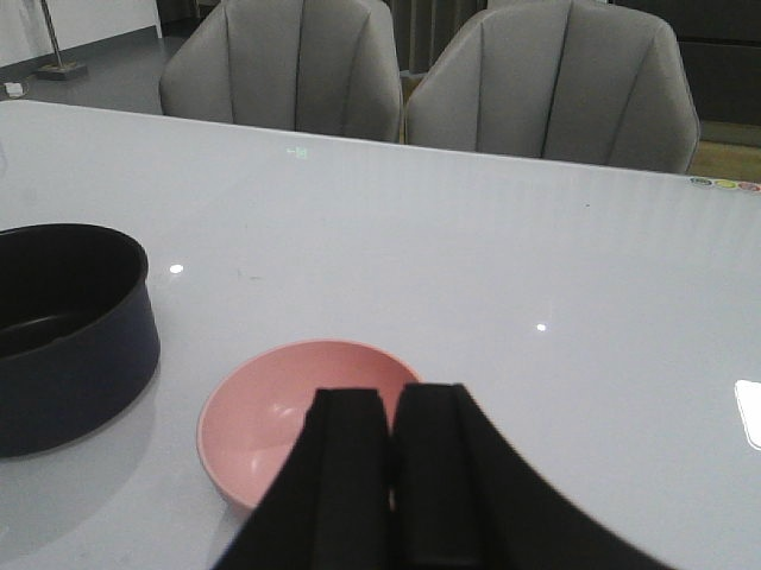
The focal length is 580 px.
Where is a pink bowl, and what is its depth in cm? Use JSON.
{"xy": [275, 409], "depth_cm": 38.2}
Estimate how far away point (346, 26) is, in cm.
106.1
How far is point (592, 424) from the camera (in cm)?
40.4
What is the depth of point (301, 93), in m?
1.135
